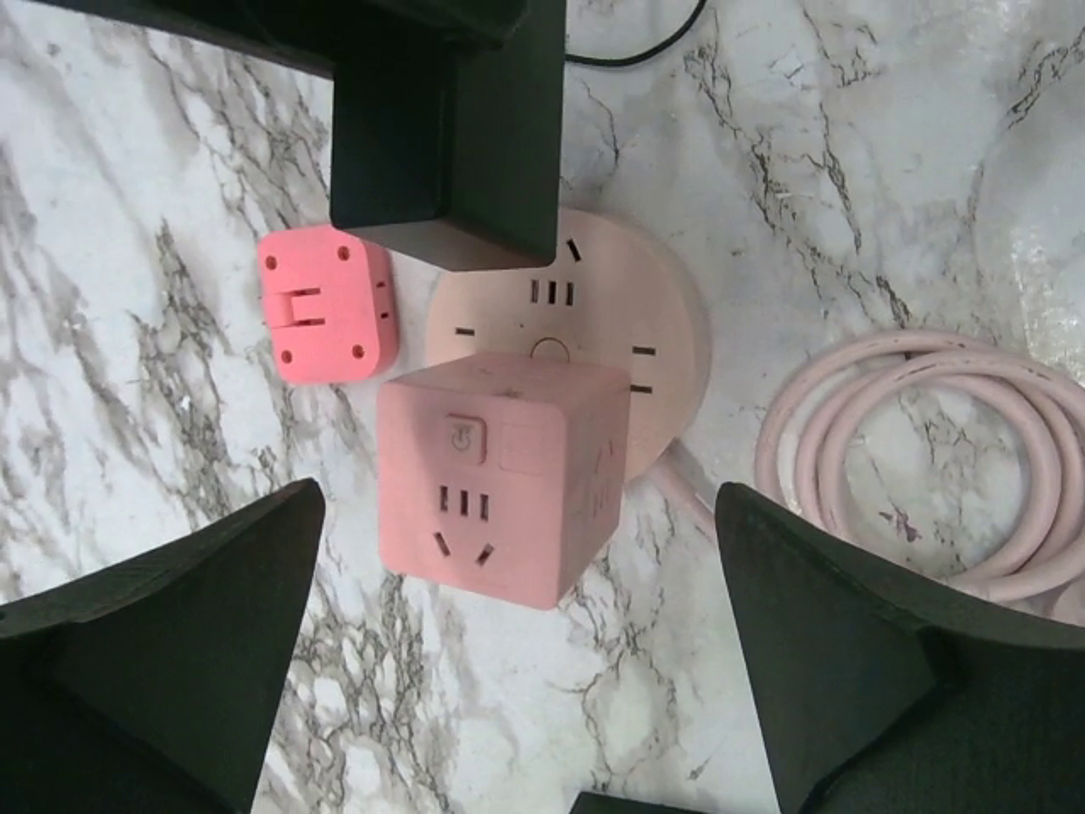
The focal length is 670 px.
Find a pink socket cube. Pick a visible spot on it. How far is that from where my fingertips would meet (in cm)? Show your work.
Where the fingertips would meet: pixel (517, 499), depth ~ 14.9 cm
Pink socket cube: pixel (499, 448), depth ~ 17.7 cm
Forward = object depth - fingertip depth = 17.7 - 14.9 = 2.8 cm
Right of the fingertips ~ -0.6 cm
Down from the fingertips ~ -1.0 cm
Straight-line distance = sqrt(forward**2 + right**2 + down**2) = sqrt(2.8**2 + (-0.6)**2 + (-1.0)**2) = 3.0 cm
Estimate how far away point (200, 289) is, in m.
0.325
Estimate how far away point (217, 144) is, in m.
0.303
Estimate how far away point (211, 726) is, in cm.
10.0
